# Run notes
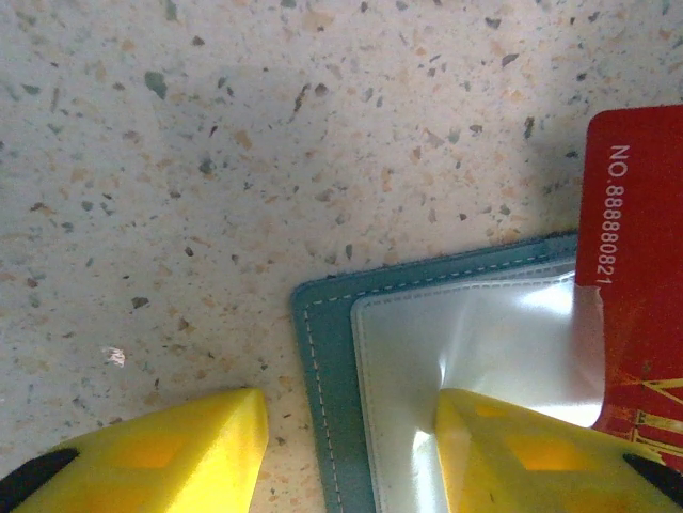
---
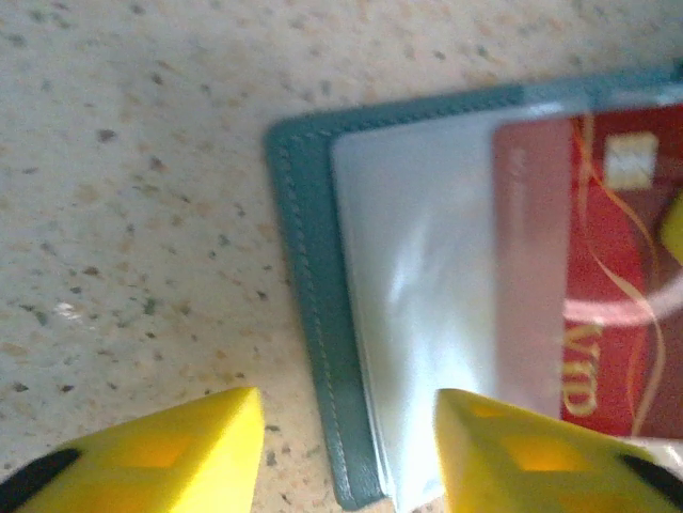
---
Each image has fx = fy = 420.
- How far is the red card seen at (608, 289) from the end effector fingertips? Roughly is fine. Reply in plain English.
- About 8 centimeters.
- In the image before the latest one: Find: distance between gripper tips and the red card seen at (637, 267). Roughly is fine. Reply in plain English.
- Around 7 centimeters, I'd say.
